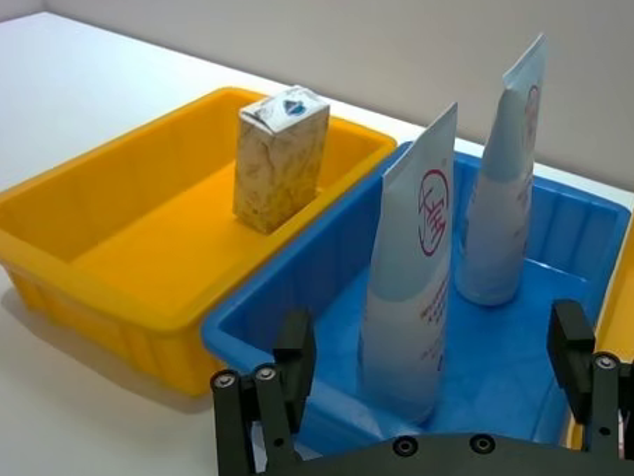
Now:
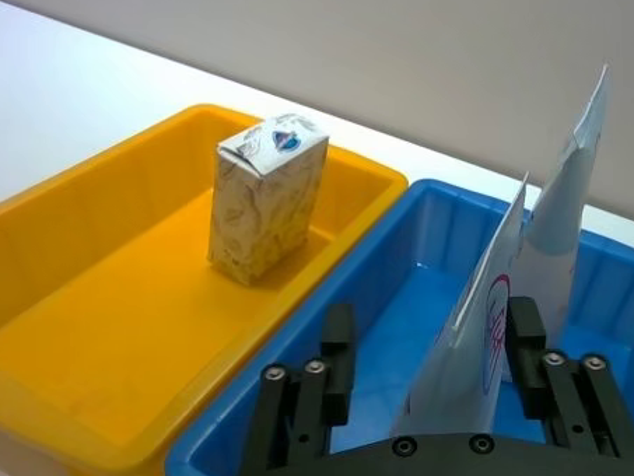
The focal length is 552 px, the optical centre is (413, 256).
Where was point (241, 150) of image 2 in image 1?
[258, 113]
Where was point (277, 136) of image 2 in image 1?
[287, 103]
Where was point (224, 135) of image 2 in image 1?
[244, 105]
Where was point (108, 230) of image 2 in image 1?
[151, 188]
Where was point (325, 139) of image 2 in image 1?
[327, 107]
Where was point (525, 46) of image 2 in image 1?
[501, 32]
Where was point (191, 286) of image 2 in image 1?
[218, 233]
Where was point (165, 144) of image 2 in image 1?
[197, 119]
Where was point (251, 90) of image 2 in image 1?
[268, 81]
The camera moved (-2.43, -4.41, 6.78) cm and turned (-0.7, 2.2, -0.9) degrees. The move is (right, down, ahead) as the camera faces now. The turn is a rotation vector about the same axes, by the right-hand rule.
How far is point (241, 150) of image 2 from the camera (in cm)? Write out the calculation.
Match in image 1: (258, 113)
Lens distortion: small
Corrected for the turn = (258, 113) rotated by (0.7, -2.2, 0.9) degrees = (237, 101)
Parallax in y = 101 - 150 = -49 px
Pixels from centre = 101 - 256 = -155 px
Depth = (focal length · move down - pixels from centre · move ahead) / parallax = (552 · (-4.41) - (-155) · 6.78) / (-49) = (-2434.32 - (-1050.9)) / (-49) = -1383.42 / (-49) = 28.2 cm
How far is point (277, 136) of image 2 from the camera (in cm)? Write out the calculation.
Match in image 1: (287, 103)
Lens distortion: small
Corrected for the turn = (287, 103) rotated by (0.7, -2.2, 0.9) degrees = (267, 92)
Parallax in y = 92 - 136 = -44 px
Pixels from centre = 92 - 256 = -164 px
Depth = (focal length · move down - pixels from centre · move ahead) / parallax = (552 · (-4.41) - (-164) · 6.78) / (-44) = (-2434.32 - (-1111.92)) / (-44) = -1322.4 / (-44) = 30.1 cm
